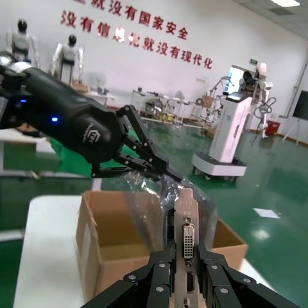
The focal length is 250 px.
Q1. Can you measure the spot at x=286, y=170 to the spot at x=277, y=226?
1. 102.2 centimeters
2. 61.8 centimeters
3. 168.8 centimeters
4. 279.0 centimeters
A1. 4

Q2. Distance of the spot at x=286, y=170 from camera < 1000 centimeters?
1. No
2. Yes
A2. 2

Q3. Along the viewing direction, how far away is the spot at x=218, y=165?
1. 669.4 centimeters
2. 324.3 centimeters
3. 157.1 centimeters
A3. 2

